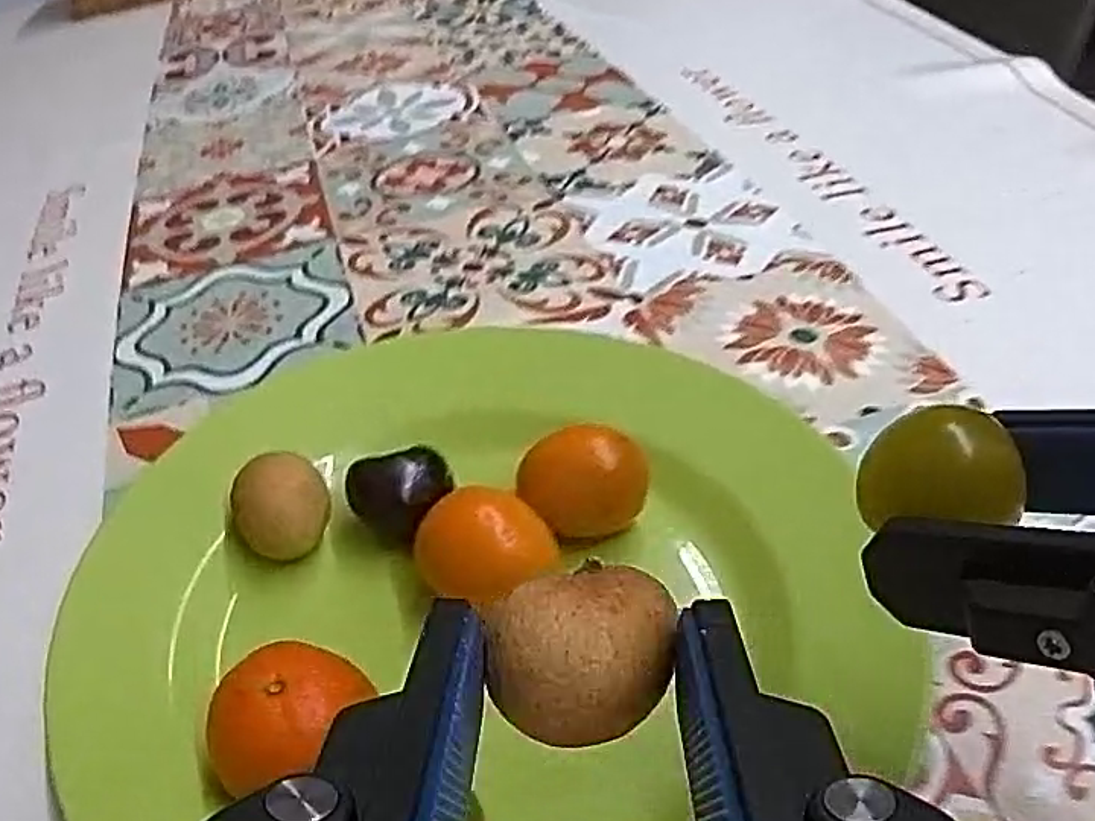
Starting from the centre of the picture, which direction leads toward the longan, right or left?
Left
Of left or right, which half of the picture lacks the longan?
Right
